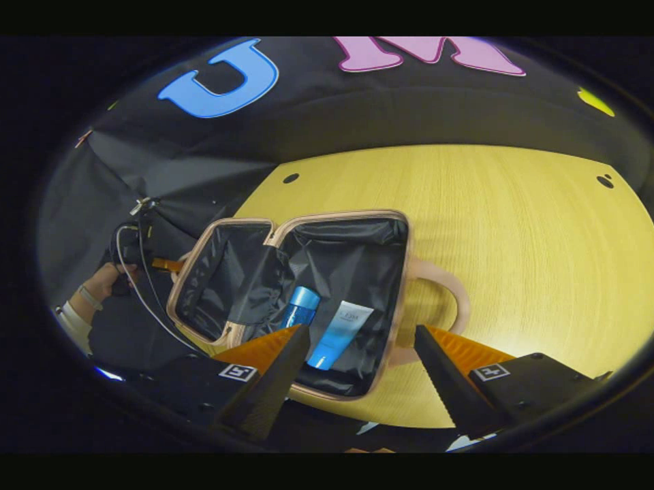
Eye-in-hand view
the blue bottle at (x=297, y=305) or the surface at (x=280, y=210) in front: The blue bottle at (x=297, y=305).
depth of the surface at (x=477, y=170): 34.8 centimetres.
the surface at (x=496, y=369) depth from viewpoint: 4.7 centimetres.
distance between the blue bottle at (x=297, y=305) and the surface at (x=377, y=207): 26.7 centimetres.
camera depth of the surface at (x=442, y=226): 32.6 centimetres.
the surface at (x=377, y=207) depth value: 41.2 centimetres.
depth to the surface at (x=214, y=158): 56.7 centimetres.
